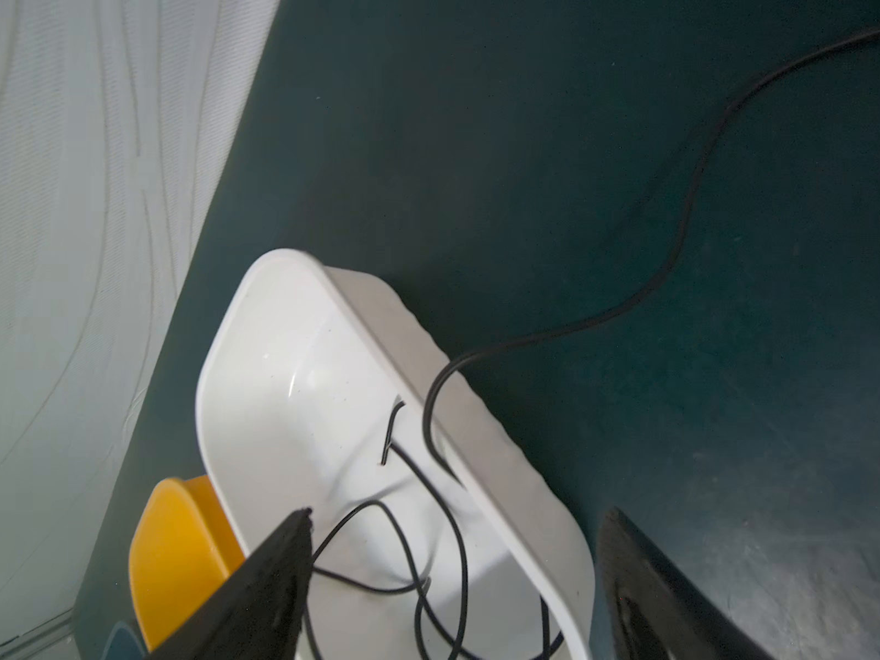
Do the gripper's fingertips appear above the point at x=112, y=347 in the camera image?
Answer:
no
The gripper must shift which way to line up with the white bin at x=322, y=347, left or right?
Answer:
left
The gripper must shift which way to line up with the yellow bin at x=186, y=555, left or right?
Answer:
left
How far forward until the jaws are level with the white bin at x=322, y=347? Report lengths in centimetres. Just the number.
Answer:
16.9
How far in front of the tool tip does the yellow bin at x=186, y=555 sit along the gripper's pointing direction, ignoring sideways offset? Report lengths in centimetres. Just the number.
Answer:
15.3
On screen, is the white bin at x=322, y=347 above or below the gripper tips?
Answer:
above
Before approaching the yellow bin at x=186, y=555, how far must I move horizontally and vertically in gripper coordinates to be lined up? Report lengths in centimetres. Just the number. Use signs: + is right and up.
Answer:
[-24.6, -25.0]
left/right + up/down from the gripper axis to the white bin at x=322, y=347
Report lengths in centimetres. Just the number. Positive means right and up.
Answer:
[-9.3, -5.0]
